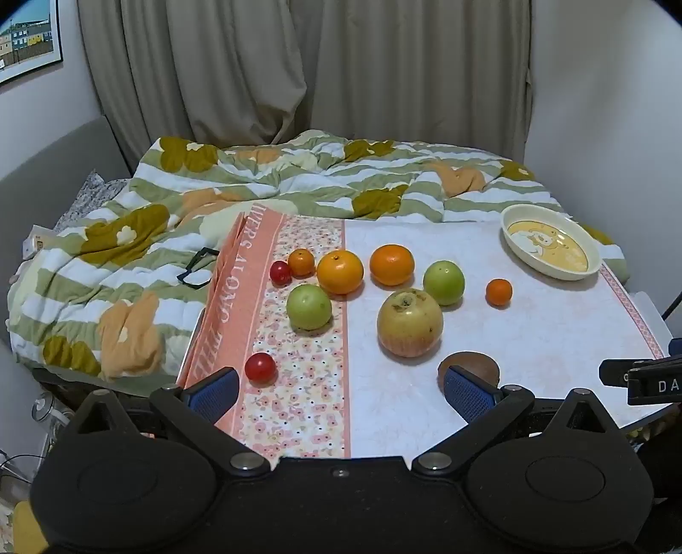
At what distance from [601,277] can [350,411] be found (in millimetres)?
481

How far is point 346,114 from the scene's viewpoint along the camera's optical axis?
4.522 ft

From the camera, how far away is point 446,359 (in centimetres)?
30.9

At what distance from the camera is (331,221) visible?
1.881 ft

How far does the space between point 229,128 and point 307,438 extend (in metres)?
1.441

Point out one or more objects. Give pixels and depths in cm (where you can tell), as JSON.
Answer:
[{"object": "striped floral quilt", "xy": [256, 183], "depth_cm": 101.0}, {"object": "big yellow-red apple", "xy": [409, 323], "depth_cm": 30.7}, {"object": "cream plate", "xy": [551, 241], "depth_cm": 48.1}, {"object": "brown kiwi", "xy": [469, 365]}]

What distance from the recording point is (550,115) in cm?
101.0

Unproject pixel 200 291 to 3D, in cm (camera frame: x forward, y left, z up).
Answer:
(70.0, 33.4, 1.4)

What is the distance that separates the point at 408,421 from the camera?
28.7 cm

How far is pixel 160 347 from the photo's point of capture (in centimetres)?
62.2

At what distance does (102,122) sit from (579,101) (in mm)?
2151

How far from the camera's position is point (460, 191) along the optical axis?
0.986 metres

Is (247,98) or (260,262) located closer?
(260,262)

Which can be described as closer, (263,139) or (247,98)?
(247,98)

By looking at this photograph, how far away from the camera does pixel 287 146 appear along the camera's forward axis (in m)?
1.250

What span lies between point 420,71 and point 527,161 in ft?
2.248

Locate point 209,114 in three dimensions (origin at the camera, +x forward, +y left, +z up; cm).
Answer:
(120.9, 61.1, 84.3)
